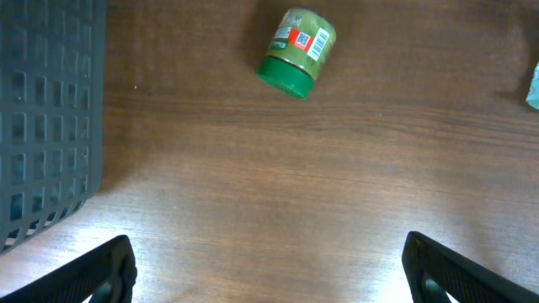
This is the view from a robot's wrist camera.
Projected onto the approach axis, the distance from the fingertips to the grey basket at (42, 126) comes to 7.0 inches.
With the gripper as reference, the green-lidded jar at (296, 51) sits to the right.
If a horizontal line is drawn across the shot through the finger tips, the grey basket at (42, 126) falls above it.
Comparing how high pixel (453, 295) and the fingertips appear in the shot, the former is lower.
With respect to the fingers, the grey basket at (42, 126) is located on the left.
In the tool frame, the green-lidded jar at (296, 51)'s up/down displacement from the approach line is 1.6 inches up.
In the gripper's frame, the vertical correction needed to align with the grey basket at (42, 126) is 0.9 inches down.
